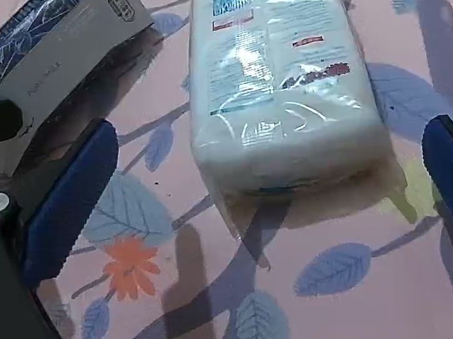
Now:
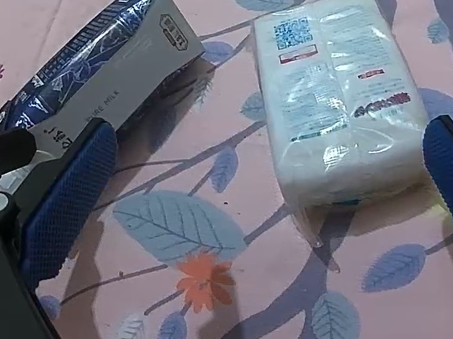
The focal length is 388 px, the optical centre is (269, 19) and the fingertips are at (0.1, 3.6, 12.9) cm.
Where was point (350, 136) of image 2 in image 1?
[275, 112]
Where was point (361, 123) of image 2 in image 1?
[290, 97]
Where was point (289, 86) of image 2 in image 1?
[218, 55]
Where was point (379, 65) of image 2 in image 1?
[319, 31]
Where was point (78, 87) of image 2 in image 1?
[19, 59]
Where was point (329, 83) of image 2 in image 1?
[260, 51]
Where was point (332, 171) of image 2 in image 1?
[252, 151]
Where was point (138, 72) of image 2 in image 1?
[82, 43]
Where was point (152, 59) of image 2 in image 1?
[95, 29]
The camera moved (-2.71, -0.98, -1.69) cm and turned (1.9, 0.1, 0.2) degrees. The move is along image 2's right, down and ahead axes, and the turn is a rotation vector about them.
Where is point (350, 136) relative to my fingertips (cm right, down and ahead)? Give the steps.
Match in image 1: (275, 112)
Lens distortion: small
With the camera's turn undone = (275, 112) rotated by (-1.9, -0.1, -0.2) degrees = (275, 126)
Parallax in x = 275 - 350 = -75 px
Pixels from centre = 275 - 269 = 6 px
Depth = (focal length · move right - pixels from centre · move ahead) / parallax = (388 · (-2.71) - 6 · (-1.69)) / (-75) = (-1051.48 - (-10.14)) / (-75) = -1041.34 / (-75) = 13.9 cm
Right of the camera ≈ 3.0 cm
Down from the camera ≈ 4.4 cm
Offset = (right, down, depth) - fingertips = (3.0, 4.4, 13.9) - (0.1, 3.6, 12.9) = (2.9, 0.8, 1.0) cm
Would closing now pinch that exact spot? maybe
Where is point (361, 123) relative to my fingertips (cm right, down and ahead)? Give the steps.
Match in image 1: (290, 97)
Lens distortion: small
With the camera's turn undone = (290, 97) rotated by (-1.9, -0.1, -0.2) degrees = (290, 110)
Parallax in x = 290 - 361 = -71 px
Pixels from centre = 290 - 269 = 21 px
Depth = (focal length · move right - pixels from centre · move ahead) / parallax = (388 · (-2.71) - 21 · (-1.69)) / (-71) = (-1051.48 - (-35.49)) / (-71) = -1015.99 / (-71) = 14.3 cm
Right of the camera ≈ 3.5 cm
Down from the camera ≈ 4.0 cm
Offset = (right, down, depth) - fingertips = (3.5, 4.0, 14.3) - (0.1, 3.6, 12.9) = (3.4, 0.4, 1.4) cm
Would closing now pinch that exact spot? maybe
